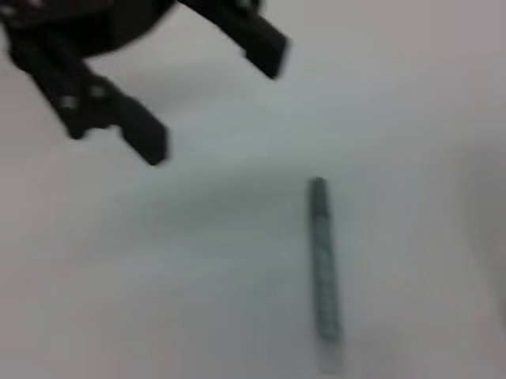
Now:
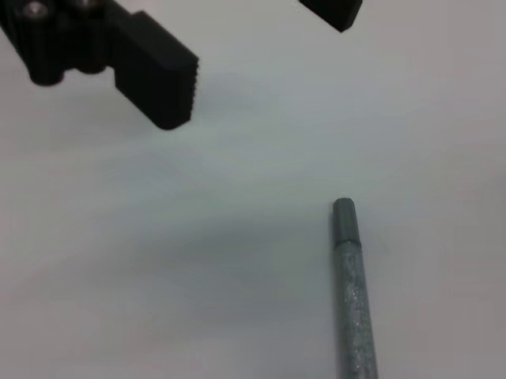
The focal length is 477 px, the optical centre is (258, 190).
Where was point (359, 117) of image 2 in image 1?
[340, 106]
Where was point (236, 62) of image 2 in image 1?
[234, 57]
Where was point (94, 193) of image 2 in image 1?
[122, 184]
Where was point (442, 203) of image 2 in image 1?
[403, 182]
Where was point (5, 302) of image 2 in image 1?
[64, 273]
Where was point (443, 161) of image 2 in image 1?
[407, 145]
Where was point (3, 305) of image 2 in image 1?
[63, 276]
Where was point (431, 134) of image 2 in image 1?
[400, 120]
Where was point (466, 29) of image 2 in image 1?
[443, 12]
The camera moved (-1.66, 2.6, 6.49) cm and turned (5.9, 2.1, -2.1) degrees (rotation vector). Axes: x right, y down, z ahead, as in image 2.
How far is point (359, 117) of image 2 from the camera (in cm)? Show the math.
Match in image 1: (340, 106)
Lens distortion: small
Without the rotation = (340, 106) rotated by (-5.9, -2.1, 2.1) degrees = (323, 159)
Disparity in y = 159 - 117 = 42 px
Pixels from centre = 159 - 190 = -31 px
Depth = (focal length * move down - pixels from centre * move ahead) / disparity = (477 * 2.6 - (-31) * 6.49) / 42 = (1240.2 - (-201.19)) / 42 = 1441.39 / 42 = 34.3 cm
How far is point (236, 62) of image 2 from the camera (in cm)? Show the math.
Match in image 1: (234, 57)
Lens distortion: small
Without the rotation = (234, 57) rotated by (-5.9, -2.1, 2.1) degrees = (221, 107)
Disparity in y = 107 - 62 = 45 px
Pixels from centre = 107 - 190 = -83 px
Depth = (focal length * move down - pixels from centre * move ahead) / disparity = (477 * 2.6 - (-83) * 6.49) / 45 = (1240.2 - (-538.67)) / 45 = 1778.87 / 45 = 39.5 cm
